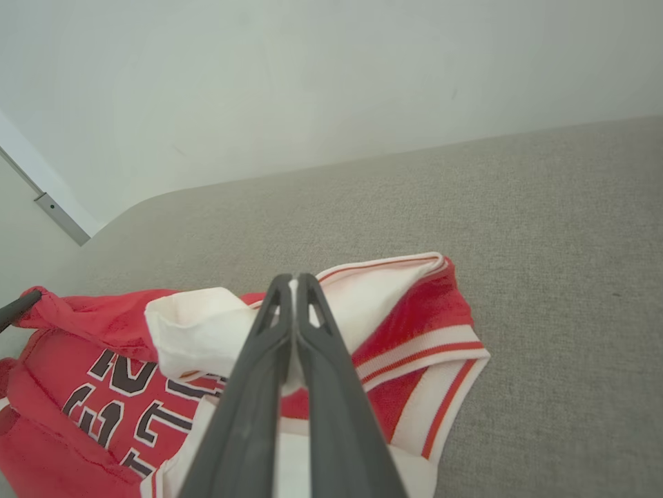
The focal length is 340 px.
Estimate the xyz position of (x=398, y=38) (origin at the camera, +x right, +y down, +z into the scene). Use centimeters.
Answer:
(8.6, -27.1, 44.1)

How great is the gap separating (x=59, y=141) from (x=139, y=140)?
317 millimetres

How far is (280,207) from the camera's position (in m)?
0.340

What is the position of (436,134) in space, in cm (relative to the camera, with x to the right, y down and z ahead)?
(15.3, -16.8, 51.3)

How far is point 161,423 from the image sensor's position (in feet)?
0.657

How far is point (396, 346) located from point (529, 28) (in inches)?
16.32

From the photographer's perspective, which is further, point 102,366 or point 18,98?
point 18,98

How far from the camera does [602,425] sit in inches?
5.44

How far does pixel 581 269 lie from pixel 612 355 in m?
0.050

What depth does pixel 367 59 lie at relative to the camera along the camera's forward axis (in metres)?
0.471

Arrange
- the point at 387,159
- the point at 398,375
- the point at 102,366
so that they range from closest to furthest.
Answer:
the point at 398,375
the point at 102,366
the point at 387,159

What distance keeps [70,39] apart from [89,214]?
0.620 m

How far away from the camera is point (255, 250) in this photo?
0.297 metres

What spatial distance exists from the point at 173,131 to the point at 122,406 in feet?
1.996

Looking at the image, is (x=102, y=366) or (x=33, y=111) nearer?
(x=102, y=366)

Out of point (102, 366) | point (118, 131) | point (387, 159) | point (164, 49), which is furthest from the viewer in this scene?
point (118, 131)

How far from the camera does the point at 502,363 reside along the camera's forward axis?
0.167m

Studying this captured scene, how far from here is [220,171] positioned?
714mm

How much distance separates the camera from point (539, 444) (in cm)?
14.1

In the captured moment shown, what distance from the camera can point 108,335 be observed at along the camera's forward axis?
0.864ft

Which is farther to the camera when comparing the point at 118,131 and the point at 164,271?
the point at 118,131

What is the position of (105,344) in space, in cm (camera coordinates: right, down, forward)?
(-18.5, 7.8, 26.4)

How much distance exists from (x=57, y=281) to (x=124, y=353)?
0.823ft
